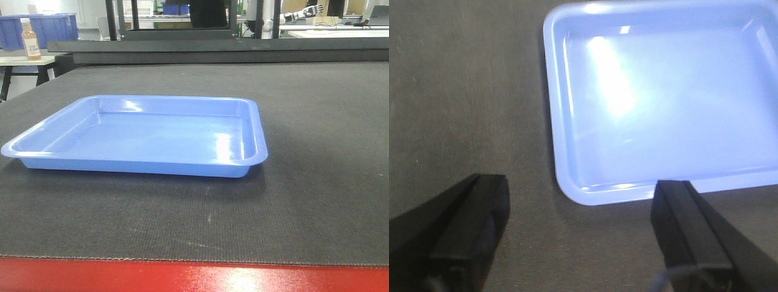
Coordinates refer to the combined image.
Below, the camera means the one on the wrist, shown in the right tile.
estimated 3D distance, the tray located at <663, 103> to the spot at pixel <608, 153>:
10 centimetres
the tray located at <663, 103> depth from viewpoint:
38 centimetres
measured depth of the spot at pixel <536, 51>:
40 centimetres
farther one between the spot at pixel <548, 93> and the spot at pixel <724, 238>:
the spot at pixel <548, 93>
range to the spot at pixel <425, 265>:
7 centimetres
